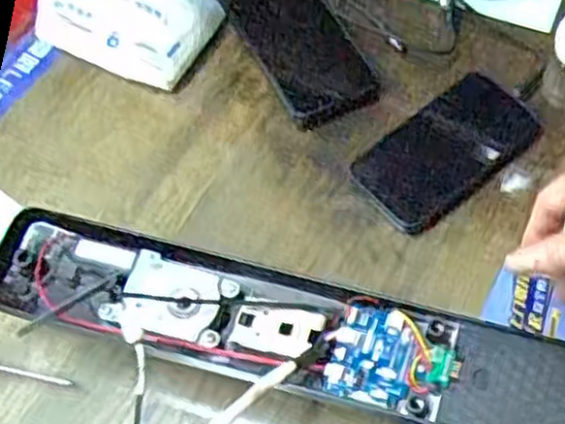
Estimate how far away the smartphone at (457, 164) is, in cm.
58.4
